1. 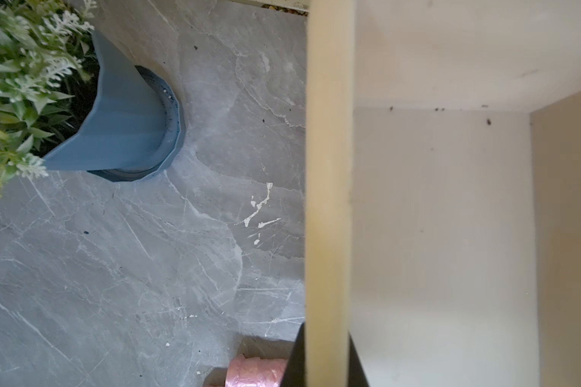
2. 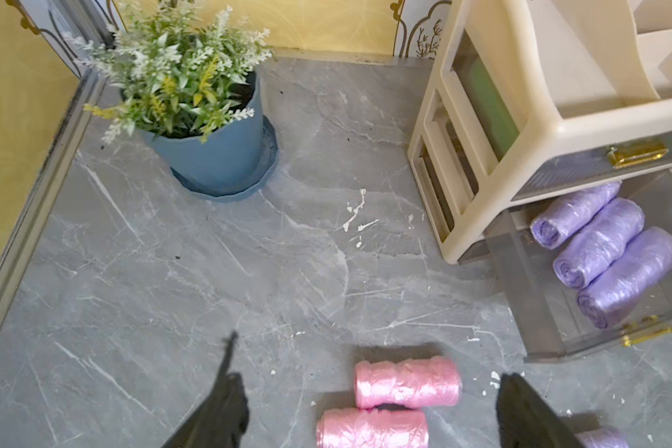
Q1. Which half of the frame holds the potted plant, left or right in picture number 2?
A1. left

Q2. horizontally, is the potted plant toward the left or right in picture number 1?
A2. left

